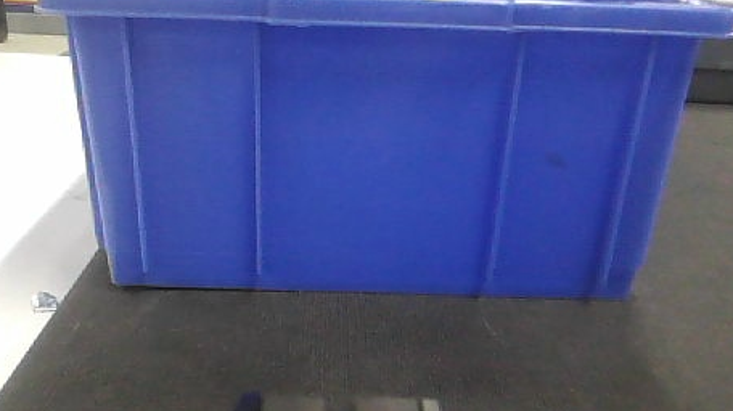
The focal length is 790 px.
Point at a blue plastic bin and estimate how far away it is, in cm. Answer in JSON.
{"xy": [312, 116], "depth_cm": 41.9}
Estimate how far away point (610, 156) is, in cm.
43.4
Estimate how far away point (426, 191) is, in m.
0.441
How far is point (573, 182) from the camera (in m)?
0.440
